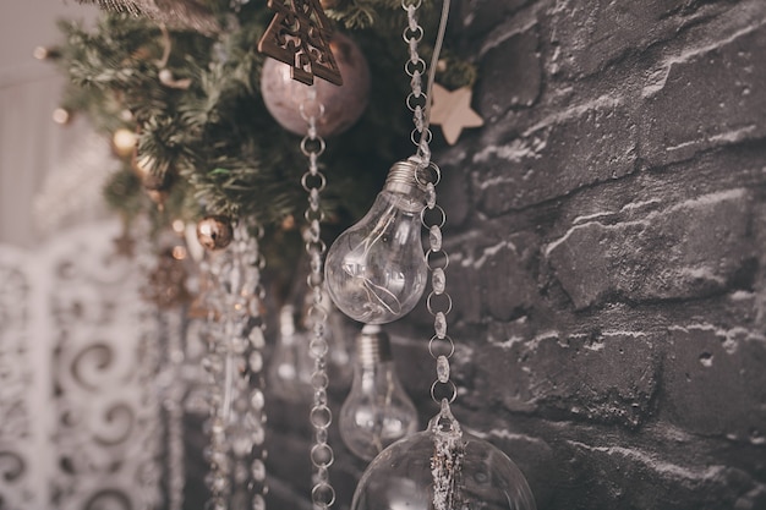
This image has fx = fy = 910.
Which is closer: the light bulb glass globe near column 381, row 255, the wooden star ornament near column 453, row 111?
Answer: The light bulb glass globe
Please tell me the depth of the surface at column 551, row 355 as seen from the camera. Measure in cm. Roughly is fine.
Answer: 66 cm
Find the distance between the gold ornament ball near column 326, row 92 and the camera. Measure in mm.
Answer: 674 mm
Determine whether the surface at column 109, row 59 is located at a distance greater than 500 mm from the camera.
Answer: Yes
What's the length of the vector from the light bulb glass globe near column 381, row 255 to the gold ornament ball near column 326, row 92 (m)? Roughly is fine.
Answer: 0.15 m
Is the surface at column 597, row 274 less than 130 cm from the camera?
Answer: Yes
